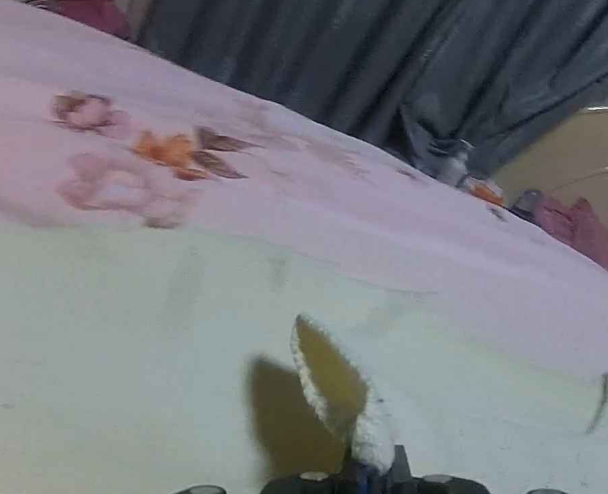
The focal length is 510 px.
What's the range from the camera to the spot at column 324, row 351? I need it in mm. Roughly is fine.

163 mm

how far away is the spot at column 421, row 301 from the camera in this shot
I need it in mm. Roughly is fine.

276 mm

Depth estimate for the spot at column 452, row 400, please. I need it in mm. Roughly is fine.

226 mm

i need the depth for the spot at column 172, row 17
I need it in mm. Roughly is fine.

1311 mm

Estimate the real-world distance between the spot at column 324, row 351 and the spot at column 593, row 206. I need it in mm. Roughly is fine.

1707 mm

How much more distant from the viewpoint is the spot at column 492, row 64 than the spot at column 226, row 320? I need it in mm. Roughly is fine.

1149 mm

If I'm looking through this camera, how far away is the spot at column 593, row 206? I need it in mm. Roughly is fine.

1546 mm

